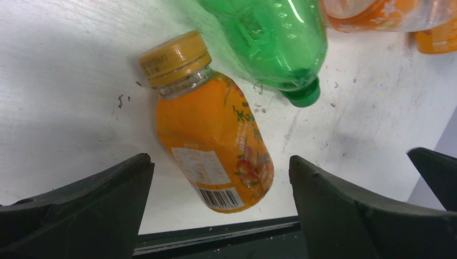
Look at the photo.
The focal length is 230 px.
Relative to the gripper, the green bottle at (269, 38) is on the right.
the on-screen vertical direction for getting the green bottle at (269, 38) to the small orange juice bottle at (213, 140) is down
